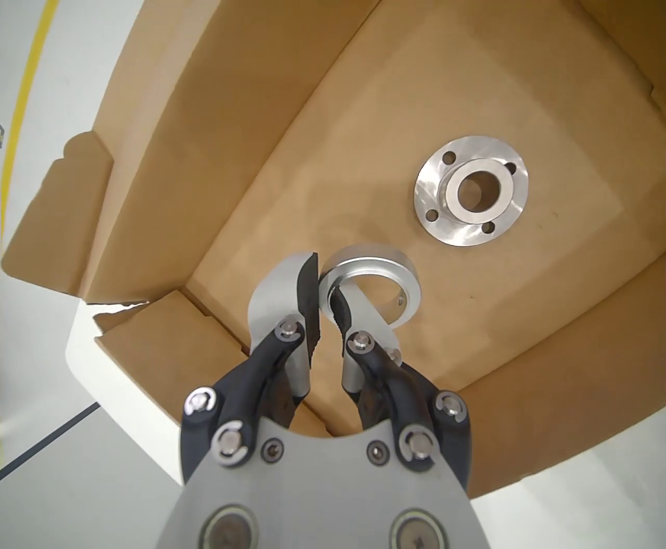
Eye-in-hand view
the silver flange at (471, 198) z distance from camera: 13 cm
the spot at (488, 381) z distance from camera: 15 cm
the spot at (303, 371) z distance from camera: 9 cm
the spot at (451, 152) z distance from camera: 13 cm
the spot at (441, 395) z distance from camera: 8 cm
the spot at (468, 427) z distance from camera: 7 cm
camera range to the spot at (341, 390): 19 cm
